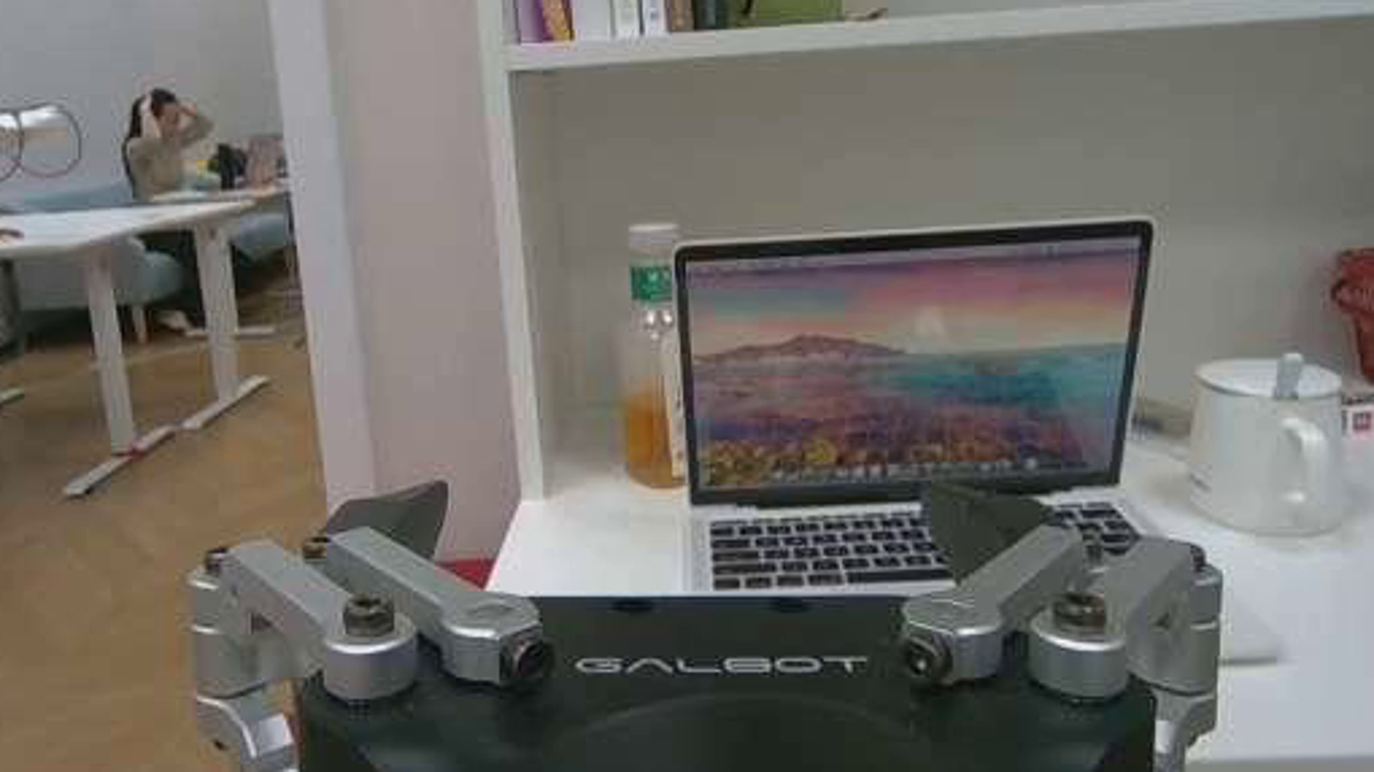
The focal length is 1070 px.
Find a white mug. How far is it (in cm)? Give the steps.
Position in the image: (1264, 444)
Edge pixels: (1268, 360), (1268, 535)
Size in the image = 535 - 360 = 175 px
Physical size ≈ 11.6 cm
Depth = focal length · physical size / size in the image = 1070 · 11.6 / 175 = 70.9 cm
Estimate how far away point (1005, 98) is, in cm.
97.7
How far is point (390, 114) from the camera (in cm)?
101.2
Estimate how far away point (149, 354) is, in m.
4.520
